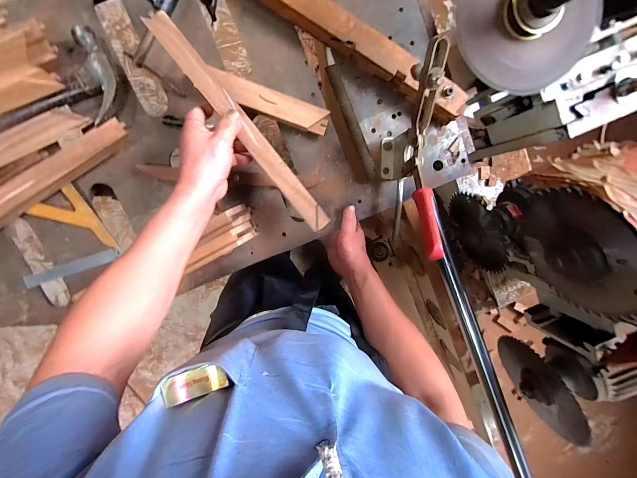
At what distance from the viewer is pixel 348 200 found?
49.9cm

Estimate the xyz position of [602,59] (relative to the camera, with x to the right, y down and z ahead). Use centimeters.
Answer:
(48.6, -30.8, 48.1)

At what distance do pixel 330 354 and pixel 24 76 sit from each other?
0.55 metres

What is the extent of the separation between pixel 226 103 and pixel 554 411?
906 mm

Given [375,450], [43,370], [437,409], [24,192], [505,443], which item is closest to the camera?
[375,450]

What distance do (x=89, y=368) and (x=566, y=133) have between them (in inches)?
29.92

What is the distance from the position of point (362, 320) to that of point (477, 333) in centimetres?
34.2

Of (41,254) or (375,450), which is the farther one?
(41,254)

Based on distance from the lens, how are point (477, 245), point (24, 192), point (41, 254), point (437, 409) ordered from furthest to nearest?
1. point (477, 245)
2. point (41, 254)
3. point (24, 192)
4. point (437, 409)

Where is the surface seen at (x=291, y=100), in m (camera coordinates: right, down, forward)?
(-0.043, -0.217, 0.440)

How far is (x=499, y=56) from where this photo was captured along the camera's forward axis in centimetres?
47.0

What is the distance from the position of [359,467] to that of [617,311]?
417 millimetres

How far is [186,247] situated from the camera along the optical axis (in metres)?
0.34

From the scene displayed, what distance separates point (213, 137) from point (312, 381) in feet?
0.96

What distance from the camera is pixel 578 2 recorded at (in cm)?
42.8

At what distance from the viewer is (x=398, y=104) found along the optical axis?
482 millimetres

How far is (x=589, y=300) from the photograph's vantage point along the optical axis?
0.40m

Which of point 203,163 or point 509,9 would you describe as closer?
point 203,163

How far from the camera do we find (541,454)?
5.406ft

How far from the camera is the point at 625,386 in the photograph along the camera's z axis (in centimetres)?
58.8

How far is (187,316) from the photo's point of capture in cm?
135.0

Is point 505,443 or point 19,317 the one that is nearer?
point 19,317

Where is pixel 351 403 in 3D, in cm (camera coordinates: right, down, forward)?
(3.0, 15.3, 26.0)
